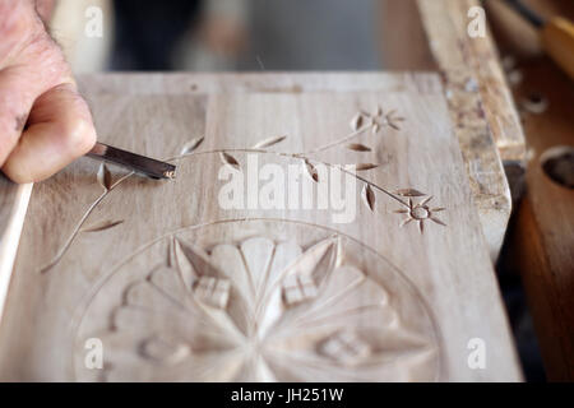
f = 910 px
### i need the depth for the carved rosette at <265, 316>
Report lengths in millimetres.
309

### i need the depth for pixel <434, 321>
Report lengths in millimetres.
305

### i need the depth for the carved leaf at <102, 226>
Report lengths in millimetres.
326

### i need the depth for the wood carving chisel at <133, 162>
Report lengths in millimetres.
339

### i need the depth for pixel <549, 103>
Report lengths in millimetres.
433

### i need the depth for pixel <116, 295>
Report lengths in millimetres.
310

